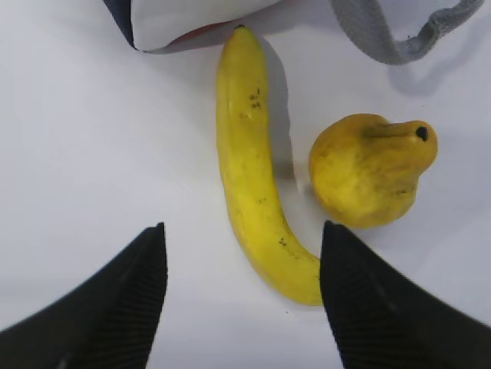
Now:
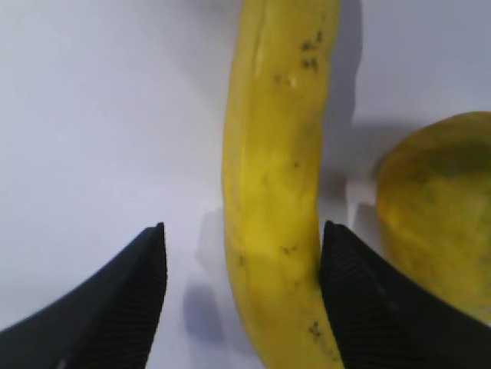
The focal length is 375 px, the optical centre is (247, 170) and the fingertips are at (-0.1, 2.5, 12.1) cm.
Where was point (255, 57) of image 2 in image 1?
[228, 106]
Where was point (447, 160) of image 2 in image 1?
[336, 142]
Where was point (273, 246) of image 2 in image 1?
[253, 200]
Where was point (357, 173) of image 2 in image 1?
[298, 162]
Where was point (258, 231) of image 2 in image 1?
[243, 191]
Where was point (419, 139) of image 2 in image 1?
[323, 135]
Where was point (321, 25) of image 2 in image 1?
[258, 85]
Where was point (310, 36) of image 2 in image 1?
[253, 92]
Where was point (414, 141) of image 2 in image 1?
[321, 136]
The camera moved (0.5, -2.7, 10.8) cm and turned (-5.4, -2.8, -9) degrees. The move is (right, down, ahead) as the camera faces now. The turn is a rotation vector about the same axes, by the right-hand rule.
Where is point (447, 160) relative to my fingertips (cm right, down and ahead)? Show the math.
Same point in image 1: (336, 142)
Lens distortion: small
Corrected for the turn = (336, 142) rotated by (5.4, 2.8, 9) degrees = (363, 122)
Parallax in x = 363 - 447 = -84 px
Pixels from centre = 363 - 247 = 116 px
Depth = (focal length * move right - pixels from centre * move ahead) / parallax = (375 * 0.5 - 116 * 10.8) / (-84) = (187.5 - 1252.8) / (-84) = -1065.3 / (-84) = 12.7 cm
Right of the camera = (x - centre x) * depth / focal length = (447 - 247) * 12.7 / 375 = 6.8 cm
Down from the camera = (y - centre y) * depth / focal length = (160 - 170) * 12.7 / 375 = -0.3 cm
Offset = (right, down, depth) - fingertips = (6.8, -0.3, 12.7) - (-0.1, 2.5, 12.1) = (6.9, -2.8, 0.6) cm
Is that point where the fingertips would close? no
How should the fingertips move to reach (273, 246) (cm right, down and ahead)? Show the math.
Same point in image 1: (253, 200)
Lens distortion: small
Corrected for the turn = (253, 200) rotated by (5.4, 2.8, 9) degrees = (269, 167)
Parallax in y = 167 - 246 = -79 px
Pixels from centre = 167 - 170 = -3 px
Depth = (focal length * move down - pixels from centre * move ahead) / parallax = (375 * (-2.7) - (-3) * 10.8) / (-79) = (-1012.5 - (-32.4)) / (-79) = -980.1 / (-79) = 12.4 cm
Right of the camera = (x - centre x) * depth / focal length = (273 - 247) * 12.4 / 375 = 0.9 cm
Down from the camera = (y - centre y) * depth / focal length = (246 - 170) * 12.4 / 375 = 2.5 cm
Offset = (right, down, depth) - fingertips = (0.9, 2.5, 12.4) - (-0.1, 2.5, 12.1) = (1.0, 0.0, 0.3) cm
Is that point where the fingertips would close? yes
